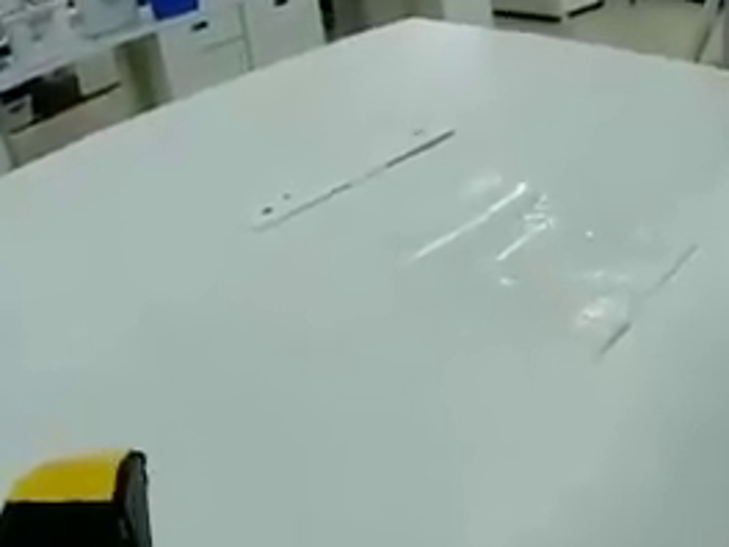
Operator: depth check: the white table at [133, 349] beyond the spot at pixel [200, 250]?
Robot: No.
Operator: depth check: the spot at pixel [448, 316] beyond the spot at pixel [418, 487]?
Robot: Yes.
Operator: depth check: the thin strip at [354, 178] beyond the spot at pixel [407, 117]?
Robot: No.
